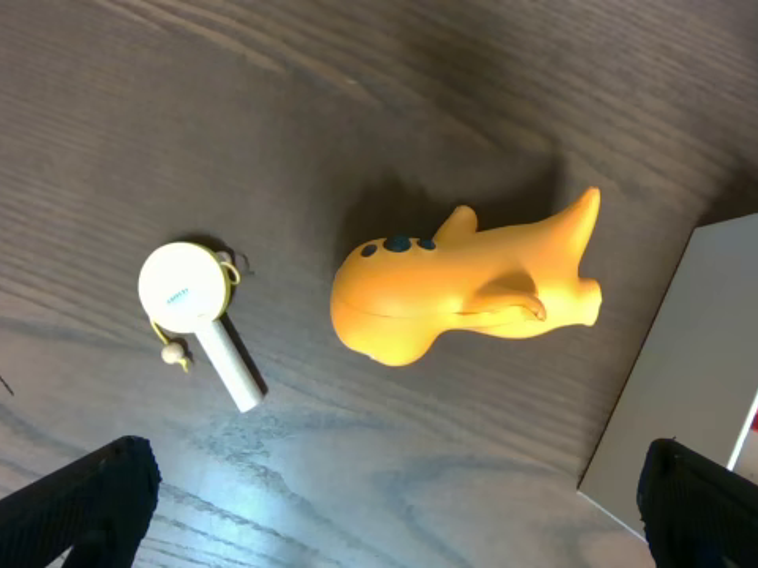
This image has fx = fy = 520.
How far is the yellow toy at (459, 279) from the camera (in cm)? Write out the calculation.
Actual size ~ 13.0 cm
Endpoints: (332, 306), (582, 253)
Size in the image = sqrt((582 - 332)**2 + (306 - 253)**2) = 256 px
Distance from the camera = focal length * actual size / size in the image = 520 * 13.0 / 256 = 26.4 cm
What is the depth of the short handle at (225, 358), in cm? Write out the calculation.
Actual size ~ 5.2 cm
Endpoints: (207, 326), (253, 406)
Size in the image = sqrt((253 - 207)**2 + (406 - 326)**2) = 92 px
Distance from the camera = focal length * actual size / size in the image = 520 * 5.2 / 92 = 29.4 cm
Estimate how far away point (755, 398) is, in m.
0.224
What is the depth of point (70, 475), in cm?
7.6
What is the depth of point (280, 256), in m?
0.303
